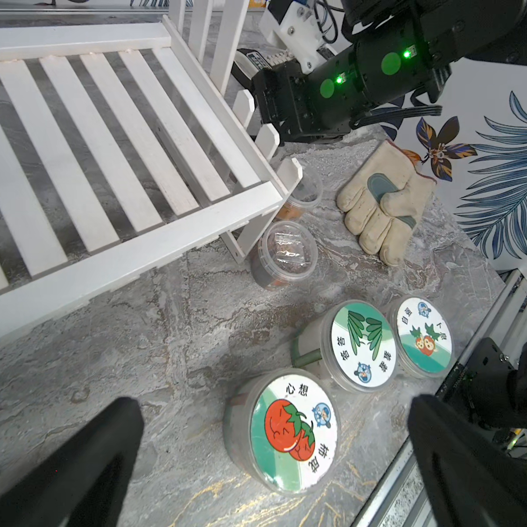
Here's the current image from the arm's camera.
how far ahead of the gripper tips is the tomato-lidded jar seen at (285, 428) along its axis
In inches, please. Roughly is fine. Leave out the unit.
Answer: 3
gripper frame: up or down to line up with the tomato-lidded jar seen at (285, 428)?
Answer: down
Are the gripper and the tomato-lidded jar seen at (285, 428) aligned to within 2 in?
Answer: Nope.
